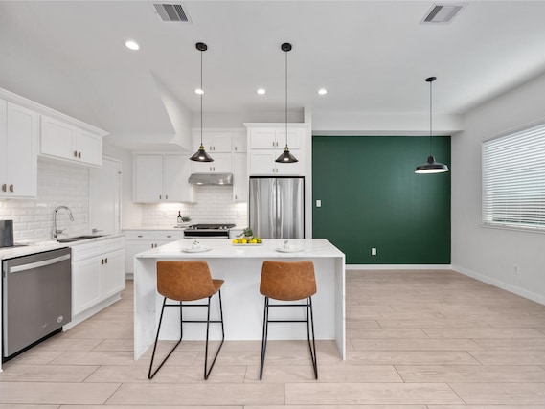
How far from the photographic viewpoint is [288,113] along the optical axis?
16.4 feet

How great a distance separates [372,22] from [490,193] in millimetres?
3639

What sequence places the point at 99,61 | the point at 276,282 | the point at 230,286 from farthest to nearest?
the point at 99,61 → the point at 230,286 → the point at 276,282

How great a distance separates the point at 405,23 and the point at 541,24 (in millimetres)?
1280

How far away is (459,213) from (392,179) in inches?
55.4

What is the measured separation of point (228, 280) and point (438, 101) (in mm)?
4366

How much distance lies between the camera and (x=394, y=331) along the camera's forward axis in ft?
8.95

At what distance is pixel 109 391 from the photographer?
6.40ft

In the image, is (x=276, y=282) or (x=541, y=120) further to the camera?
(x=541, y=120)

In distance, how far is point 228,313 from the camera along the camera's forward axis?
2636 millimetres

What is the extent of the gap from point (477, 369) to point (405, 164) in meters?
3.96

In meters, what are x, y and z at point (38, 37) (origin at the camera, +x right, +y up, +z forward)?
(-2.43, 1.74, 2.90)

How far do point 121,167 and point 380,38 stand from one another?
4.45 meters

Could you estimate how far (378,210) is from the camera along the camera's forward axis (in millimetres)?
5267

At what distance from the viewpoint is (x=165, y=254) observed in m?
2.36

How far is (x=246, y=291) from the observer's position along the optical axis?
263 cm

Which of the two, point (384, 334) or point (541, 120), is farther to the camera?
point (541, 120)

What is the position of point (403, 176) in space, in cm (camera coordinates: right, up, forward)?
(264, 56, 525)

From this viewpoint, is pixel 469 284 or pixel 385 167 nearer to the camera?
pixel 469 284

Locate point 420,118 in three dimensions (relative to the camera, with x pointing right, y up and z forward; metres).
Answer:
(2.81, 1.63, 4.94)

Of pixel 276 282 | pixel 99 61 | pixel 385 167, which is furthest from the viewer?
pixel 385 167

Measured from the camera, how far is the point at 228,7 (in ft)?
7.74

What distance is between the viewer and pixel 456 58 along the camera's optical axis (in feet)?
10.1
